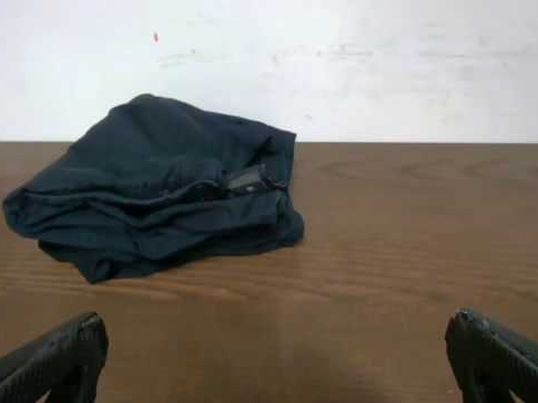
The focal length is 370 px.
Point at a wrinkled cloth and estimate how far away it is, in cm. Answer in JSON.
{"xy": [159, 196], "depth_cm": 31.7}
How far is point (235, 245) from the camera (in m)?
0.362
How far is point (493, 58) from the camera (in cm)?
53.5
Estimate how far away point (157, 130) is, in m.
0.441
